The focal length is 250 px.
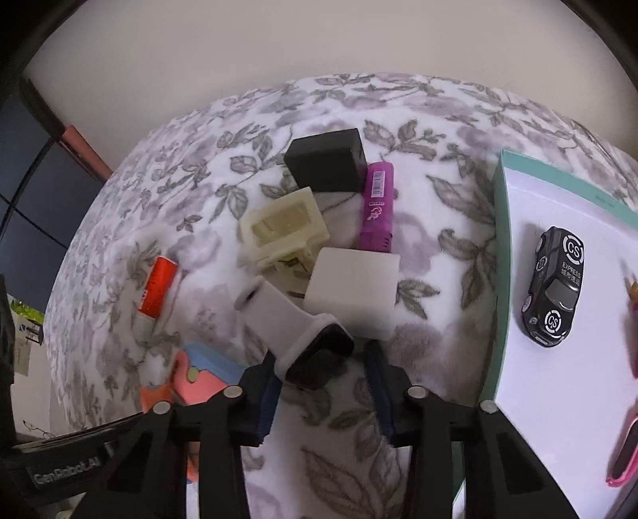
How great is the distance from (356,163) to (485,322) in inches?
4.95

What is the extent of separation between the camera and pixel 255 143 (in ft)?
0.79

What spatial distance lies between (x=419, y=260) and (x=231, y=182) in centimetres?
19.3

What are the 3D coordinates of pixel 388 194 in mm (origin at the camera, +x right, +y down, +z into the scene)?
(43, -58, 152)

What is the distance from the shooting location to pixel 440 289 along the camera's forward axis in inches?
5.06

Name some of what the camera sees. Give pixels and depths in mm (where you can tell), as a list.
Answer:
- white block (353, 291): 112 mm
- teal-rimmed white box (500, 279): 107 mm
- black charger (327, 163): 151 mm
- purple tube (379, 208): 149 mm
- black toy car (552, 288)
- grey-strapped watch (307, 335): 91 mm

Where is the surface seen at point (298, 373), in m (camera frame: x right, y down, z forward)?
(-0.010, 0.037, 0.095)

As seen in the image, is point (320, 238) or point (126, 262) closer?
point (320, 238)

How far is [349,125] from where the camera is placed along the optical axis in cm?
21.0

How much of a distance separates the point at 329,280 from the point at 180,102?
26.54 inches

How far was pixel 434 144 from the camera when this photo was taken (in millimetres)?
172

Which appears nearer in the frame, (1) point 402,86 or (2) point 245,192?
(2) point 245,192

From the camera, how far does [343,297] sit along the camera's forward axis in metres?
0.11

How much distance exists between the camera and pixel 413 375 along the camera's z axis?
0.377 ft

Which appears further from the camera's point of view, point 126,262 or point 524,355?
point 126,262

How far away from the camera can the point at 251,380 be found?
0.09m

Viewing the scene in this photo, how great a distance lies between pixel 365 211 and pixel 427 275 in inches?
2.23

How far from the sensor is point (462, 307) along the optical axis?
12.1 cm
